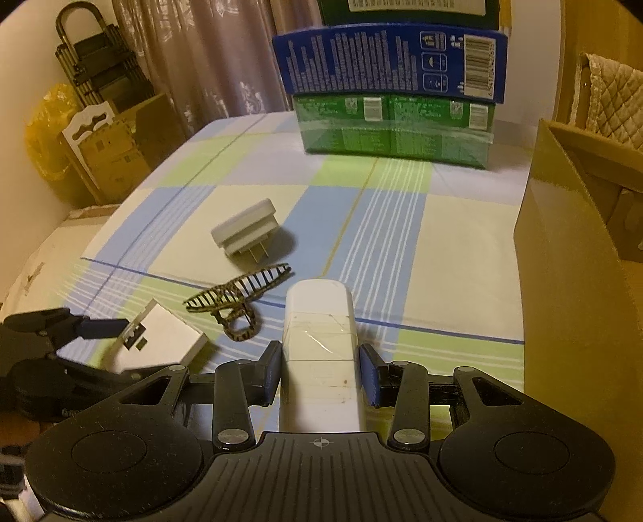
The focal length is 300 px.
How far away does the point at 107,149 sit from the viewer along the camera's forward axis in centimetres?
89.9

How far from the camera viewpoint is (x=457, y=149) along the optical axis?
0.329m

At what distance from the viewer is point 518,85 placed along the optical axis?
54.8 centimetres

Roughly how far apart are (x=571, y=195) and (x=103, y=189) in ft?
4.945

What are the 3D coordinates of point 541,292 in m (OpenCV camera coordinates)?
(0.153, 0.010, 0.168)

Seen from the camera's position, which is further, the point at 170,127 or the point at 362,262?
the point at 170,127

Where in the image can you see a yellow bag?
(44, 132)

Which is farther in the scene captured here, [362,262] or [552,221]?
[362,262]

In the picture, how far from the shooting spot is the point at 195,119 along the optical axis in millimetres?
1514

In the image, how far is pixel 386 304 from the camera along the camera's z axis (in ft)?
0.789

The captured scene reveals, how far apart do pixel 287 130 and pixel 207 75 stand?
125.4 centimetres

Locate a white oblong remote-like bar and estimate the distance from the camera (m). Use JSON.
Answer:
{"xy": [319, 345], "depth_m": 0.134}

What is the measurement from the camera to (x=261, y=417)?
193mm

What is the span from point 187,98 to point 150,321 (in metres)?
1.697

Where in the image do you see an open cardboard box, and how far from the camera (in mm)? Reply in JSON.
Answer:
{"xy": [578, 281], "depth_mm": 111}

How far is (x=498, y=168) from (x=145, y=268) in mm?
475

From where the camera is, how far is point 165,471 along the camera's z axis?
4.2 cm

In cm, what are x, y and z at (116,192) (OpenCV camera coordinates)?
(-89.7, -37.2, 105.9)

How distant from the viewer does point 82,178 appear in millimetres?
1004

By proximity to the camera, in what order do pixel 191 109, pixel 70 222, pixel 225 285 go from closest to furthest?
pixel 225 285, pixel 70 222, pixel 191 109
